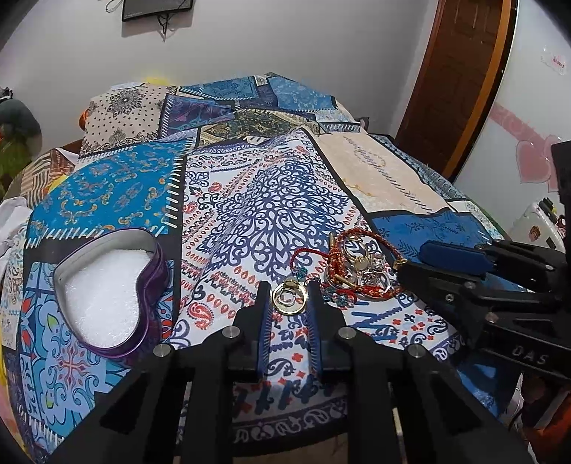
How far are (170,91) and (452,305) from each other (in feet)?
2.383

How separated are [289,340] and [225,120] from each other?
1.419 ft

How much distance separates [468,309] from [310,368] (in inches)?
3.24

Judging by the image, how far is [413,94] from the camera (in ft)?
5.127

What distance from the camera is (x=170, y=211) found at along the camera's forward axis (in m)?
0.211

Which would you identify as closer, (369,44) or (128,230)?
(128,230)

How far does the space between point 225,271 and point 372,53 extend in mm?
1950

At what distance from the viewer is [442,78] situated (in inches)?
47.69

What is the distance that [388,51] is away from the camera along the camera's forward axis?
1279mm

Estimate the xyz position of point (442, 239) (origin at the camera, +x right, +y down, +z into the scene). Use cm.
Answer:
(14.6, 0.7, 17.8)

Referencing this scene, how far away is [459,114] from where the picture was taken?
1184 mm

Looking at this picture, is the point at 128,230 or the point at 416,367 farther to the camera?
the point at 128,230

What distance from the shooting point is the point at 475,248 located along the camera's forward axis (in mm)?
121

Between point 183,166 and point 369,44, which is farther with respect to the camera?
point 369,44

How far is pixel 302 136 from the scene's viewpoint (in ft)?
0.902

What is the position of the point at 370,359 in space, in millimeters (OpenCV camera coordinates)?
(28, 43, 64)

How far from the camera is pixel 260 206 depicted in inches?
6.82
